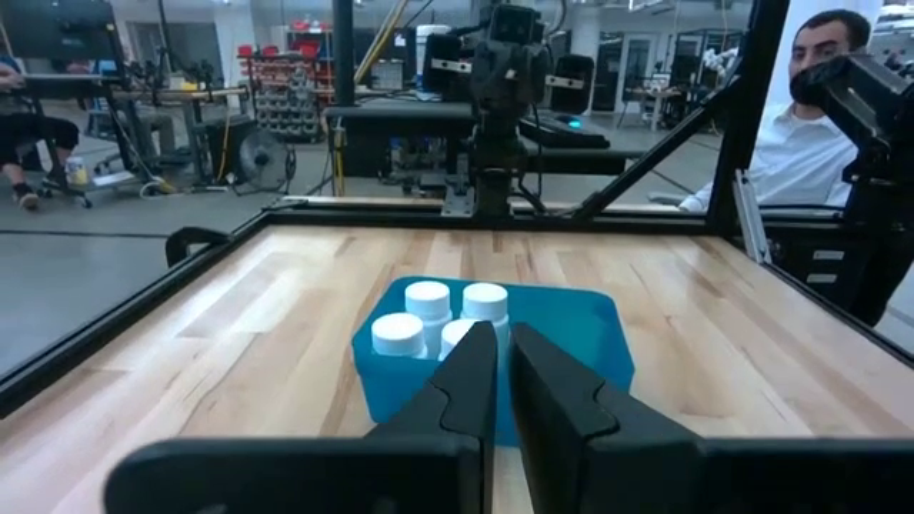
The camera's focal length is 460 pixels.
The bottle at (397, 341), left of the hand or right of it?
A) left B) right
A

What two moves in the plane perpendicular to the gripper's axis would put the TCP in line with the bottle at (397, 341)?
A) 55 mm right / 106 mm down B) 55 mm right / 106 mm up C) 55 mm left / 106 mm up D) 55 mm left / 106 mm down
D

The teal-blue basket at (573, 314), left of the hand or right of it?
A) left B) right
B

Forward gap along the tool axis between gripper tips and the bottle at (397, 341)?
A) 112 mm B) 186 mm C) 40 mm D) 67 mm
B

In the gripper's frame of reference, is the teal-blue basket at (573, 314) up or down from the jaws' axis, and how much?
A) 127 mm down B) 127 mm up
A

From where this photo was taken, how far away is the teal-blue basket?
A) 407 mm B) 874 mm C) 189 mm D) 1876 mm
A

